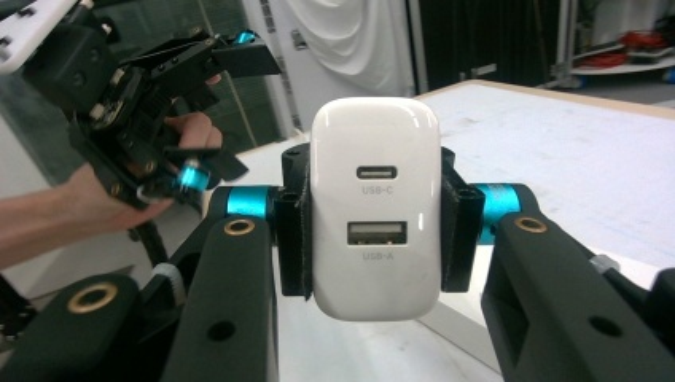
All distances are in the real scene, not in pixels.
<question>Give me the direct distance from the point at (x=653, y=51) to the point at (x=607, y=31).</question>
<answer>46.1 cm</answer>
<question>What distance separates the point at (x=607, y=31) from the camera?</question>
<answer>256.0 cm</answer>
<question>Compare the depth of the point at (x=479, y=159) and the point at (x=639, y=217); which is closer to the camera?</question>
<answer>The point at (x=639, y=217)</answer>
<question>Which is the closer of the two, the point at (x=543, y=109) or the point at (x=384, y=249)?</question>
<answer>The point at (x=384, y=249)</answer>
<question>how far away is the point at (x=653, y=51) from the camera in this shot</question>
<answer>221.0 cm</answer>
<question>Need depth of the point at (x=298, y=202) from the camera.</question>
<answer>8.4 cm</answer>
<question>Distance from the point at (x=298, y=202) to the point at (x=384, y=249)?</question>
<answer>2.7 cm</answer>
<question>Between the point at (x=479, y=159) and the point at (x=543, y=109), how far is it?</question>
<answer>17.0 cm</answer>
